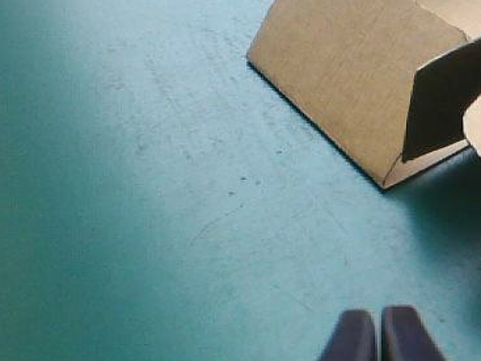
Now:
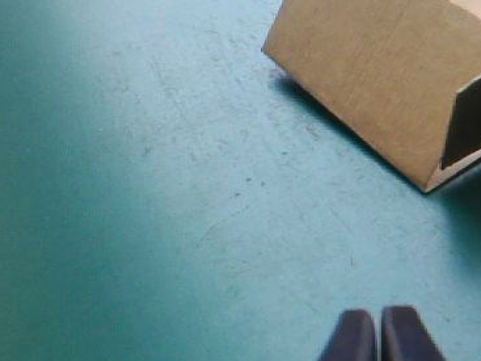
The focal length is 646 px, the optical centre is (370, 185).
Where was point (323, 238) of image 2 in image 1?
[317, 238]
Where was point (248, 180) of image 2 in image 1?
[242, 179]
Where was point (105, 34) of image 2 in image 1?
[100, 31]
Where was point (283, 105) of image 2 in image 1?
[278, 105]
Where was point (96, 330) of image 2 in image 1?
[89, 328]
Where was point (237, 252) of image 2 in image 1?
[232, 252]
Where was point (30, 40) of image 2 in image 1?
[25, 36]
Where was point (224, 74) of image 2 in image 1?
[220, 72]
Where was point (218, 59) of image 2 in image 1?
[213, 57]
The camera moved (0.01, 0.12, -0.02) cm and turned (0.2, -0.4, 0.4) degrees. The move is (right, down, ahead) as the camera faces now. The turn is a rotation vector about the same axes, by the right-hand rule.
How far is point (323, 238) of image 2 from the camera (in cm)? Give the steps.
In image 1: (317, 238)
Lens distortion: small
With the camera's turn undone = (317, 238) rotated by (-0.2, 0.4, -0.4) degrees = (322, 241)
Disparity in y = 241 - 238 = 3 px, too small to triangulate
Estimated depth ≈ 36.2 cm
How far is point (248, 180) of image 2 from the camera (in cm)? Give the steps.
In image 1: (242, 179)
Lens distortion: small
With the camera's turn undone = (242, 179) rotated by (-0.2, 0.4, -0.4) degrees = (247, 182)
Disparity in y = 182 - 180 = 2 px, too small to triangulate
Estimated depth ≈ 40.1 cm
